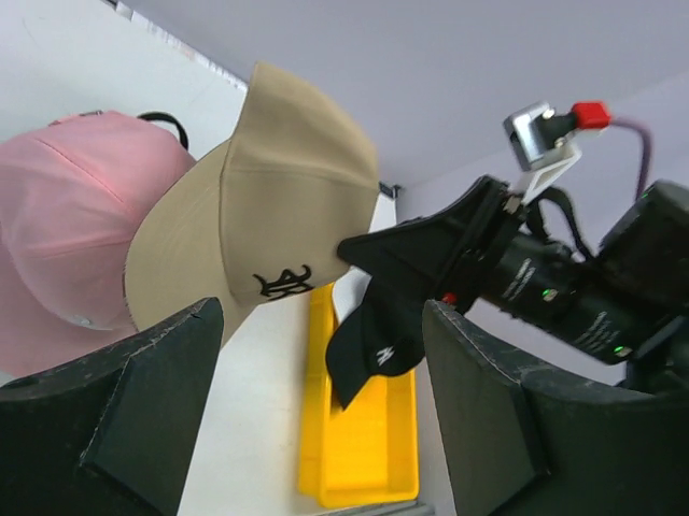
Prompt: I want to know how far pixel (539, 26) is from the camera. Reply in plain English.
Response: That's 0.662 m.

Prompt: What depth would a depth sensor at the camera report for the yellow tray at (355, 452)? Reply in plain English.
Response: 0.744 m.

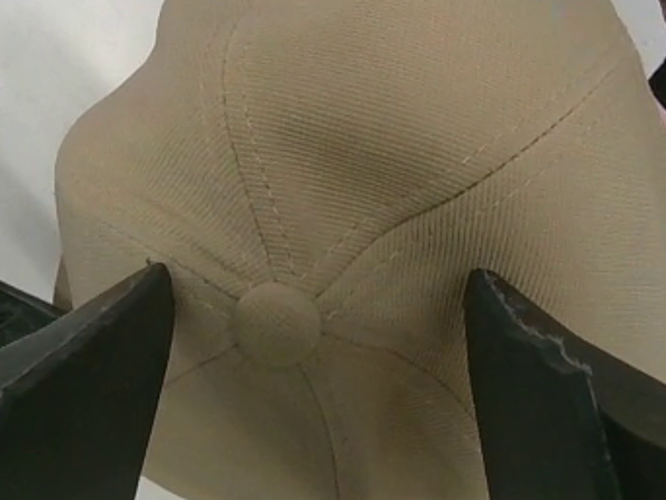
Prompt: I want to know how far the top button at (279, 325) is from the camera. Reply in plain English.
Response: That's 0.143 m.

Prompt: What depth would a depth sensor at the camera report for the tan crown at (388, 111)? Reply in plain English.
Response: 0.132 m.

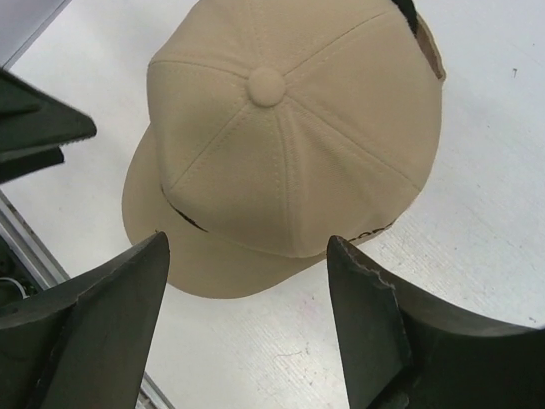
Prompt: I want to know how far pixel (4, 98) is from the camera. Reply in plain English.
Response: That's 0.219 m.

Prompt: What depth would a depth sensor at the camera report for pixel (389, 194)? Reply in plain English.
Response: 0.208 m.

